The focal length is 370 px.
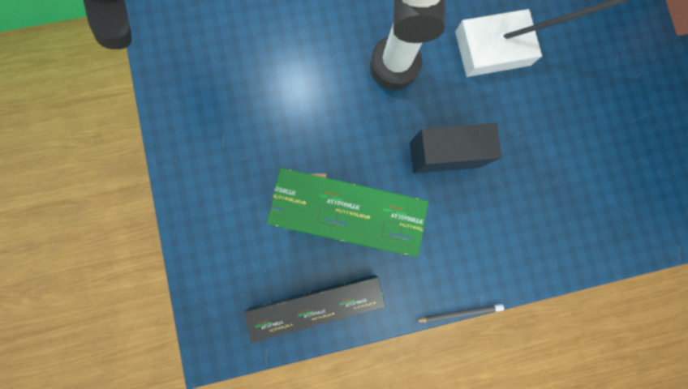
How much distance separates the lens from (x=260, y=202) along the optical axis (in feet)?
1.954

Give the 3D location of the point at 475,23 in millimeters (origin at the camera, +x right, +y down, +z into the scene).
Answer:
(215, -278, 610)

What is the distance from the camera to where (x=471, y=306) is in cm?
59.3

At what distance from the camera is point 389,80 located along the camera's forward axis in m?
0.596

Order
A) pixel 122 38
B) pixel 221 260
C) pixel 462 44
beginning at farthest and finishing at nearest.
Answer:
pixel 462 44, pixel 221 260, pixel 122 38

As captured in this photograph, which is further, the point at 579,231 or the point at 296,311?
the point at 579,231

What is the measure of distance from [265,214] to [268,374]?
0.866 meters

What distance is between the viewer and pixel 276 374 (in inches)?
48.79

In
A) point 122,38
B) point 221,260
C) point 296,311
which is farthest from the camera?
point 221,260

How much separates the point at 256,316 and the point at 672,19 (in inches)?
34.31

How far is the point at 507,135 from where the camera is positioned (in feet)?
2.065

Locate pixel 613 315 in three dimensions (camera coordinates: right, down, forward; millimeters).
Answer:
(950, 427, 1319)

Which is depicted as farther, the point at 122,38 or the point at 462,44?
the point at 462,44

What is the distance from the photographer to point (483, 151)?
0.542m

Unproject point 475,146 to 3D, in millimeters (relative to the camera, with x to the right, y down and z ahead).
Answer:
(191, -70, 542)

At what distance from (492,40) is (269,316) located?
554mm

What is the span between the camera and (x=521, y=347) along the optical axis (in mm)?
1290

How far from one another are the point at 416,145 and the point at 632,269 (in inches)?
16.28

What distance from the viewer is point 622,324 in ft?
4.320

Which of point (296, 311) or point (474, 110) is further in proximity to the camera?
point (474, 110)

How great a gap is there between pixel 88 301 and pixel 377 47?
124.8 centimetres

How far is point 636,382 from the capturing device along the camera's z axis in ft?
4.251

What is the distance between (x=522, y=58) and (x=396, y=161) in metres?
0.264
